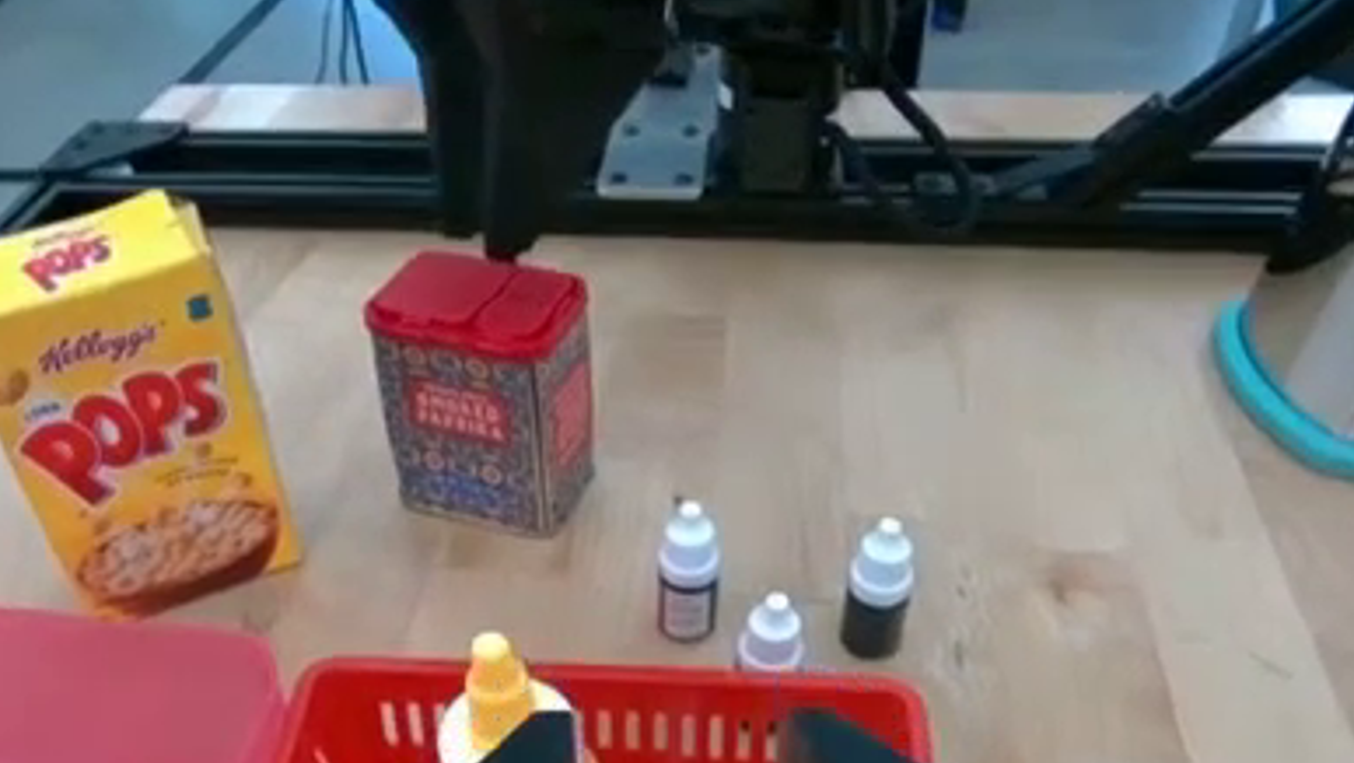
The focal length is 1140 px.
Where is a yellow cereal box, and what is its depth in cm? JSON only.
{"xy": [85, 299], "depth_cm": 30.1}
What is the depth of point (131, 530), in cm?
35.1
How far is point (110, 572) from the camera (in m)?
0.358
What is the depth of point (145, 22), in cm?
328.8
